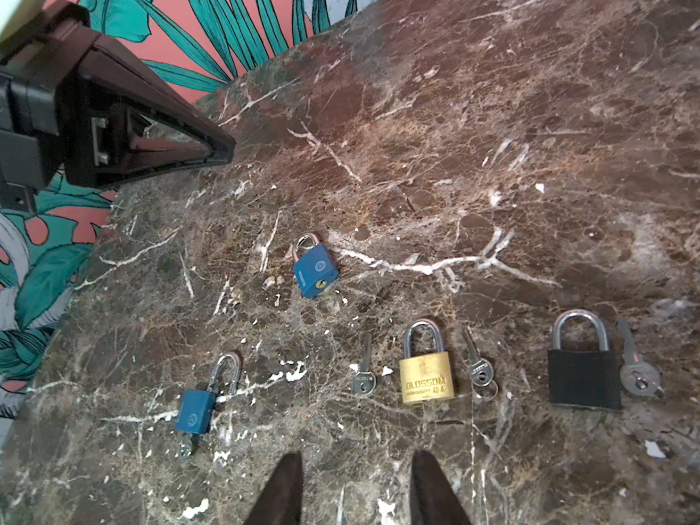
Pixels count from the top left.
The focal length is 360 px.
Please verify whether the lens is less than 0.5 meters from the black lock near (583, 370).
yes
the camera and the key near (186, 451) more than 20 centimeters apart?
yes
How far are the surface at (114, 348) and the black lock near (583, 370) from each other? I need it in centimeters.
53.1 centimeters
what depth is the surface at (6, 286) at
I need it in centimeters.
60.3 centimeters
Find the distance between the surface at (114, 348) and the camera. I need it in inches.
18.9 inches
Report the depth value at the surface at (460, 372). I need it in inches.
9.1 inches
